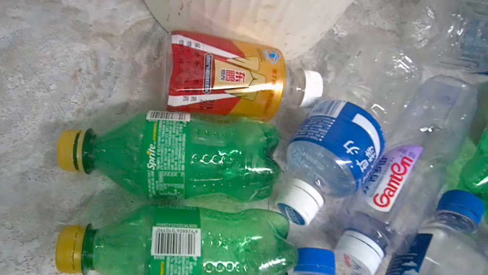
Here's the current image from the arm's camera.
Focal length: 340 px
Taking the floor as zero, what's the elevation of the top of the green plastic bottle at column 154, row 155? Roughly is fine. Around 0.06 metres.
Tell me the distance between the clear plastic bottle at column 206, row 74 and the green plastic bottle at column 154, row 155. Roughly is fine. Around 0.07 metres.
